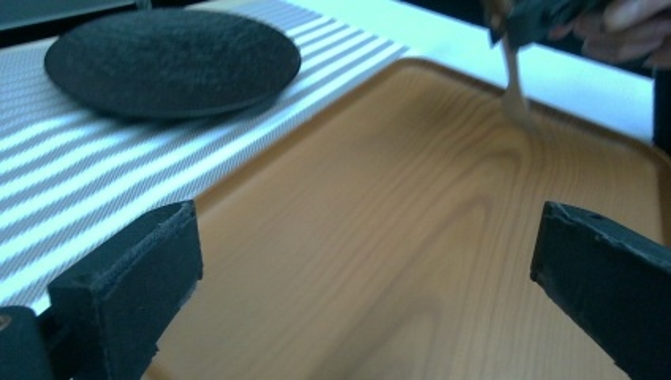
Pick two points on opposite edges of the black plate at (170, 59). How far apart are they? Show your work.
Physical size ≈ 20.4 cm
Edges: (45, 64), (299, 64)
Size in the image = 299 - 45 = 254 px
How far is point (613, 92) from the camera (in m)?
0.405
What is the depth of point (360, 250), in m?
0.199
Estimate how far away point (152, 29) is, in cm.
35.1
